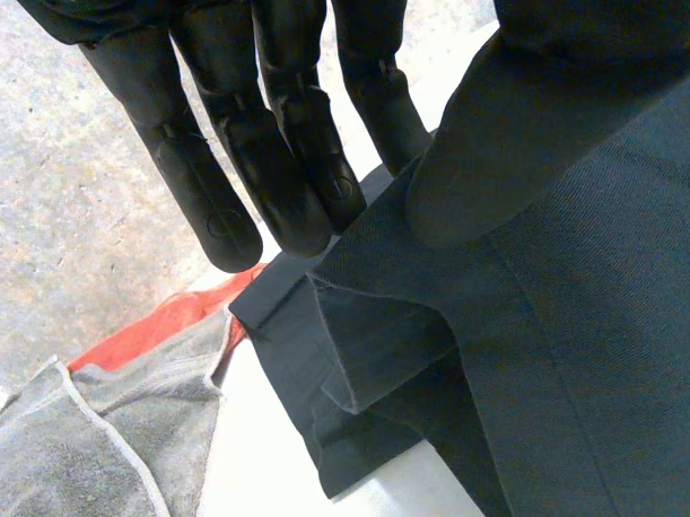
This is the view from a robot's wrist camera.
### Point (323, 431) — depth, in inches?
11.6 inches

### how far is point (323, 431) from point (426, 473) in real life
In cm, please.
7.9 centimeters

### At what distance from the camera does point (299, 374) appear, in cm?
36.1 centimeters

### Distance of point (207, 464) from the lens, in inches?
13.4 inches

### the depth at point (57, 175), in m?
0.602 meters

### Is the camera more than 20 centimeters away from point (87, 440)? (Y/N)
Y

